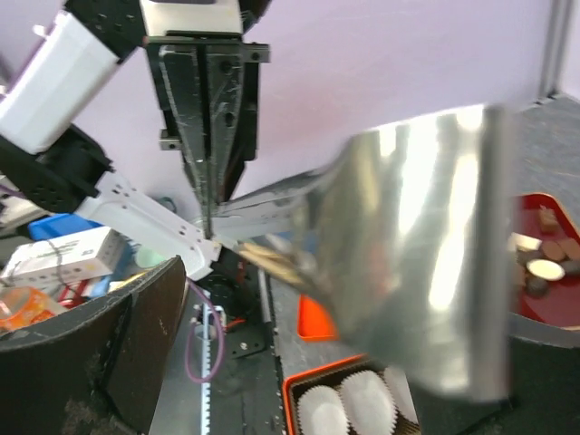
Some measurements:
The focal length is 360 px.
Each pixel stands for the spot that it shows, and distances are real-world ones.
point-to-point distance the point at (207, 343)–the point at (283, 141) ... 45.1 centimeters
distance from the point at (20, 388) to the point at (343, 352) ... 51.9 centimeters
the point at (20, 388) depth value ... 5.9 centimeters
camera proximity the point at (51, 266) vs the point at (343, 352) ... the point at (343, 352)
true distance the point at (540, 281) to the point at (523, 77) ... 52.6 centimeters
the point at (540, 281) distance from viewpoint ... 48.5 centimeters
the point at (523, 77) distance from lens ... 77.8 centimeters
